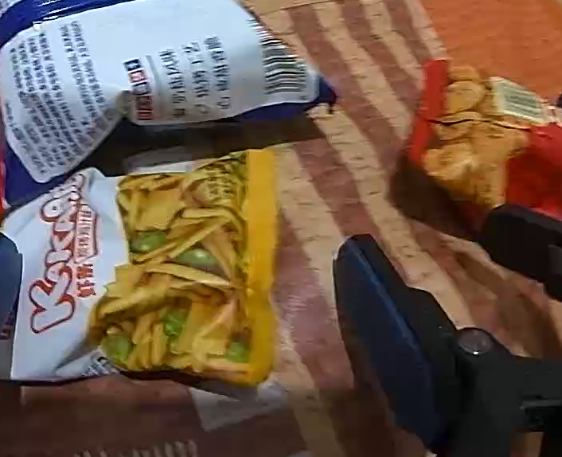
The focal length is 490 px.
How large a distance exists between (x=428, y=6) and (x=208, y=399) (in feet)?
0.618

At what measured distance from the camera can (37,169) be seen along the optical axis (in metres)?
0.120

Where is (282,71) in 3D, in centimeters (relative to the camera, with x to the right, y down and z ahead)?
(0.1, -4.4, 13.4)

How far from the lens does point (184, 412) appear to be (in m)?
0.108

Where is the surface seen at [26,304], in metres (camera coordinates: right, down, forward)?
(-0.057, 0.020, 0.102)

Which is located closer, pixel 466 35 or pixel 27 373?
pixel 27 373

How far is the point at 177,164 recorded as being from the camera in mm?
143

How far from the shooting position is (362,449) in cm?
10.9

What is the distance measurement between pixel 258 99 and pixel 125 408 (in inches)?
3.52

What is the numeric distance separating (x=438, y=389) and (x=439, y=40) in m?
0.168

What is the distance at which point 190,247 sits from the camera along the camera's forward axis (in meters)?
0.114

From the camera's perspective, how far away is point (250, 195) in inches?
5.04

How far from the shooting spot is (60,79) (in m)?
0.109

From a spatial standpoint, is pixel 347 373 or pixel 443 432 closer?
pixel 443 432

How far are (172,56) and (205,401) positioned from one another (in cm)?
8.6

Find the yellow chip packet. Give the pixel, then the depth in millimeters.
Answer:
(172, 284), 106 millimeters

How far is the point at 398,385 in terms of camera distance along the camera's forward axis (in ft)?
0.287

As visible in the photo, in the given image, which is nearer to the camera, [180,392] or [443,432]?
[443,432]
